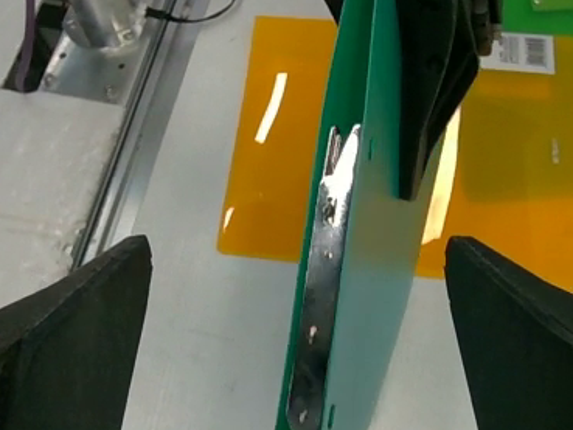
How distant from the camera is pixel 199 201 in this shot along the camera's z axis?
54.5 centimetres

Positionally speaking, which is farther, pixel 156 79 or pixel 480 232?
pixel 156 79

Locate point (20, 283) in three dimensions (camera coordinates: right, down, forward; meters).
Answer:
(-0.220, 0.056, 0.518)

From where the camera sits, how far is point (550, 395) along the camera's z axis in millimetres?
89

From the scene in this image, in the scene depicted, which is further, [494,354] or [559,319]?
[494,354]

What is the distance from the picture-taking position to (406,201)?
31.5cm

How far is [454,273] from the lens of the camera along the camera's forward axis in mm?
142

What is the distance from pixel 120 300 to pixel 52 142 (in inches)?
18.71

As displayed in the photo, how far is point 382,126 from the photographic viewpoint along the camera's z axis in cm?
22.7

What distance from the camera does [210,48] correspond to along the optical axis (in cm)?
59.7

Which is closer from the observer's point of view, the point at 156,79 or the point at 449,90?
the point at 449,90

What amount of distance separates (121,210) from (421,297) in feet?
0.88

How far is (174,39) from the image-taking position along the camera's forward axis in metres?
0.60

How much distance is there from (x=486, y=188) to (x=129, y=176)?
0.32 metres

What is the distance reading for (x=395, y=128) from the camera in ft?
0.84

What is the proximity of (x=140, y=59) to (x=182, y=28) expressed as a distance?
57 millimetres

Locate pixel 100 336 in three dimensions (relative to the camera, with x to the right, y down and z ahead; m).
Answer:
(-0.035, 0.022, 0.117)

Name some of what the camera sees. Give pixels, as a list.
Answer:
- folder (382,247)
